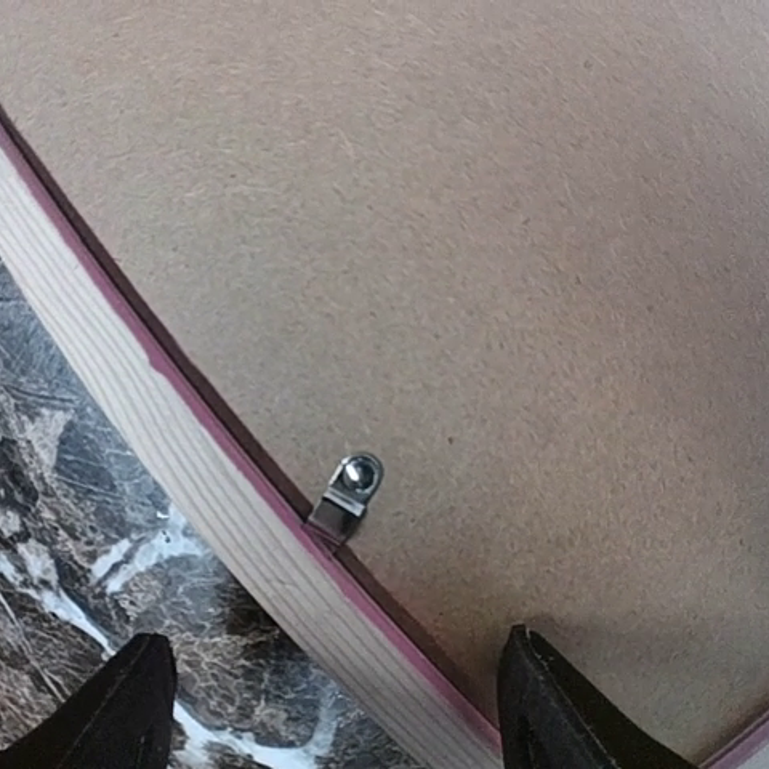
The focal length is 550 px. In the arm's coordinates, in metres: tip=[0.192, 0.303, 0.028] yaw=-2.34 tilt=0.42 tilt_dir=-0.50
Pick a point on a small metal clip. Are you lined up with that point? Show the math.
Small metal clip: pixel (340, 511)
Going straight down, the gripper lands at: (339, 655)
Error right in the picture: about 0.000 m
Error up in the picture: about 0.029 m
Picture right, in the arm's axes = (cos(yaw), sin(yaw)) = (cos(-2.34), sin(-2.34)) = (-0.696, -0.718)
Picture up, in the arm's axes = (-sin(yaw), cos(yaw)) = (0.718, -0.696)
Move = error right * picture right + error up * picture up = 0.000 * (-0.696, -0.718) + 0.029 * (0.718, -0.696) = (0.021, -0.020) m
New position = tip + move = (0.192, 0.303) + (0.021, -0.020) = (0.213, 0.283) m
Distance to move = sqrt(0.021^2 + (-0.020)^2) = 0.029 m
Lined up (within 0.02 m)? 0.029 >= 0.02, so no
